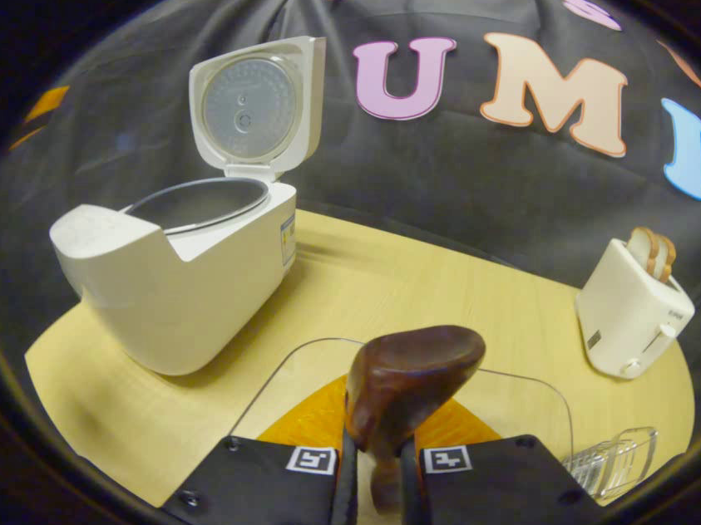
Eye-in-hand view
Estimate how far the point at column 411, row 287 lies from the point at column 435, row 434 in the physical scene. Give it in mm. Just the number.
359
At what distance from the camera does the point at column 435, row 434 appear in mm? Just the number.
80
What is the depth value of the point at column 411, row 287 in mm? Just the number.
431
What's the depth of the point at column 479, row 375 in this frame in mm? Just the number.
270
